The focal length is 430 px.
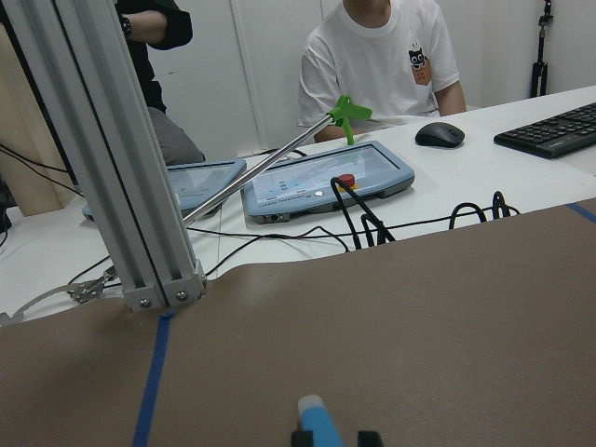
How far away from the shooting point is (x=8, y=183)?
0.937 metres

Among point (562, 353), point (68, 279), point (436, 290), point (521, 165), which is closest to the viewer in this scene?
point (562, 353)

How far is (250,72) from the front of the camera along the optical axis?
7.068 ft

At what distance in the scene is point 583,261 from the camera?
35.3 centimetres

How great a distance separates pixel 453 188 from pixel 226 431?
0.599 m

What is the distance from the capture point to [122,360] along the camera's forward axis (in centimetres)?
33.8

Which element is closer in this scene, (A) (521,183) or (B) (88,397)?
(B) (88,397)

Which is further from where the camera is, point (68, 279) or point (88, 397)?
point (68, 279)

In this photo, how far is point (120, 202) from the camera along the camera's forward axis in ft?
1.115

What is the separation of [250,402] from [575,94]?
118.3cm

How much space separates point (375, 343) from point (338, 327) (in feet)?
0.109

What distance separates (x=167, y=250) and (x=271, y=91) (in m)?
1.981

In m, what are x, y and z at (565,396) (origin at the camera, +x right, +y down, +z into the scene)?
(0.156, 0.101, 0.249)

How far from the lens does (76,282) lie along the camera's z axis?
2.213ft

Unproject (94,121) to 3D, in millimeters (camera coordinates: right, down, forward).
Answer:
(-147, -73, 311)

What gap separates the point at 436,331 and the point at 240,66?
6.753 feet

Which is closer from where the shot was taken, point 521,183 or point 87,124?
point 87,124

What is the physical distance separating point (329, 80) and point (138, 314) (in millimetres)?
1101

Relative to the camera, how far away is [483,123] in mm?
1011

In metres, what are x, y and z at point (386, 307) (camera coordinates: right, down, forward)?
(0.071, 0.068, 0.342)

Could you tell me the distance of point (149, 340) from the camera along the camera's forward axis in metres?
0.353

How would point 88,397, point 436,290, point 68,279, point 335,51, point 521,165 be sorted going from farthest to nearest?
point 335,51
point 521,165
point 68,279
point 436,290
point 88,397

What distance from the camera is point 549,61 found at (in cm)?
197.1
